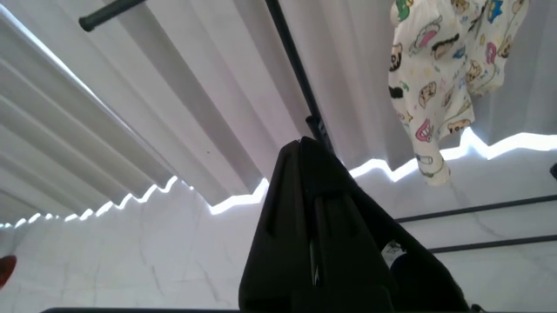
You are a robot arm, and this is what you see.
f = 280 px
Is it point (x=127, y=226) or point (x=185, y=137) that's closer to the camera? Point (x=185, y=137) is in front.
From the camera's point of view, how much farther is point (x=127, y=296) than point (x=496, y=196)? About 42 cm further away.
So how far away from us is point (x=489, y=101) in this picture? Around 105 cm.
Please tell me the depth of point (x=150, y=164) as seen from the camera. Maybe 177 cm.
What depth would a depth sensor at the camera report for point (x=175, y=209)? Close to 172 cm.
What is the Euclidean distance between point (x=150, y=164) and point (x=127, y=296)? About 74 cm, straight-line.
What's the as-the-crow-flies distance from point (x=489, y=101) to point (x=496, y=196)? 36 cm
